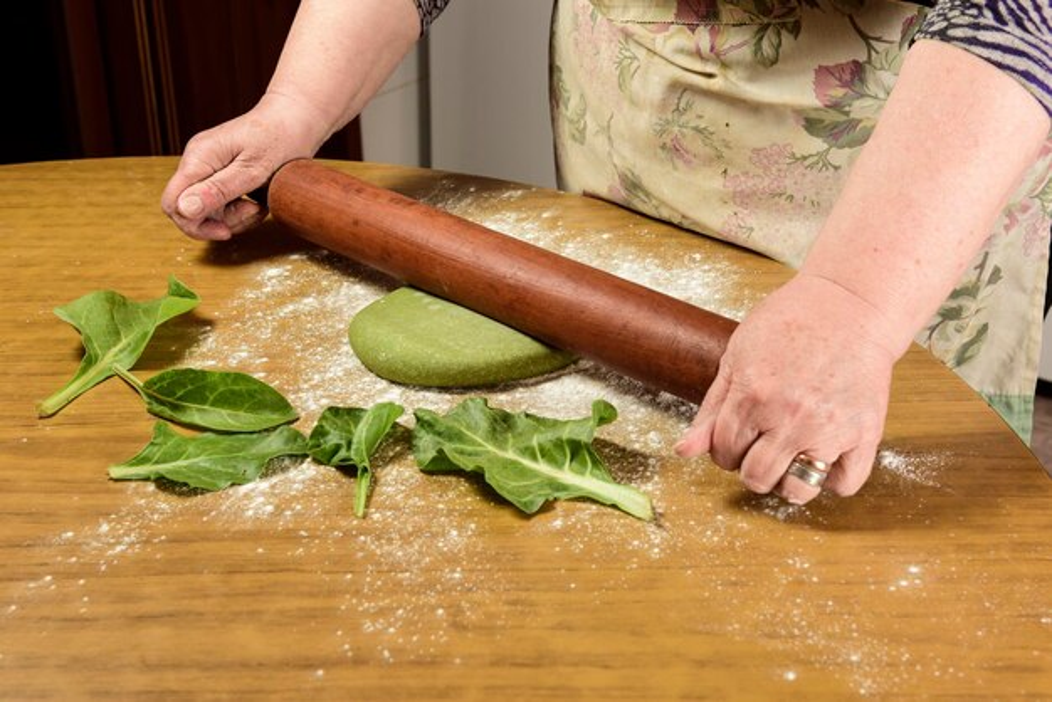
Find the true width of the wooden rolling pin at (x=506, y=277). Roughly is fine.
2 inches.
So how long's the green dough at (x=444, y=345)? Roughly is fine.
5 inches.
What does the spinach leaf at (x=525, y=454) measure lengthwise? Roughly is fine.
5 inches.
